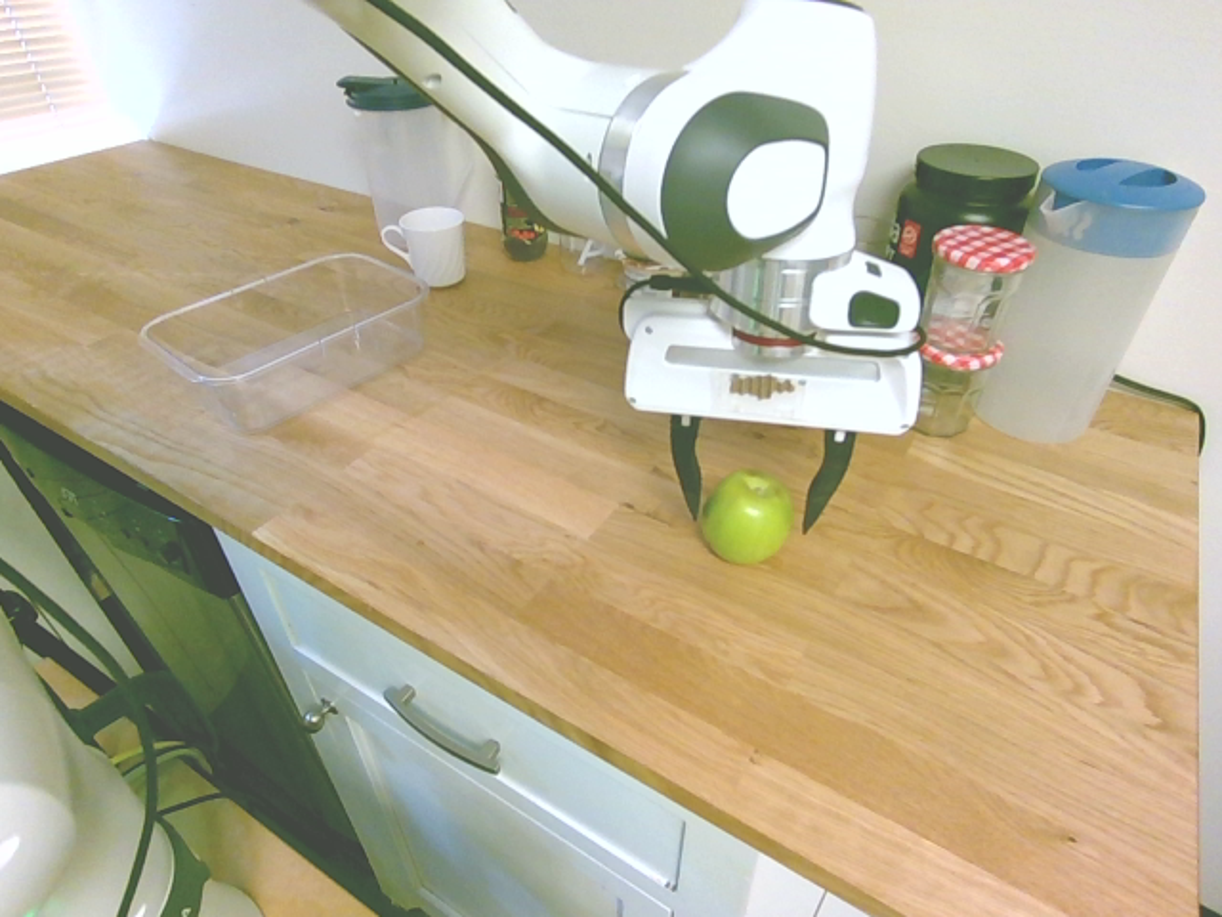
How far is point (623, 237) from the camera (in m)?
0.394
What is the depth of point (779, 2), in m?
0.377
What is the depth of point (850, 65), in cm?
38.6
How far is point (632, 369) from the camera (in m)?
0.528
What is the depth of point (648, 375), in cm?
52.8
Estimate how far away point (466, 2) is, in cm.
35.0
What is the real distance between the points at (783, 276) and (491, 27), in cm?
20.5
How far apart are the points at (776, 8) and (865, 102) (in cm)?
6.9
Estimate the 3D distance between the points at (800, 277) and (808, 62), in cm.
11.4
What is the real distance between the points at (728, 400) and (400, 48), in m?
0.294
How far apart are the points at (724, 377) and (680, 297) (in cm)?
6.2
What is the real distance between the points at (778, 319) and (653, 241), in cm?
11.8
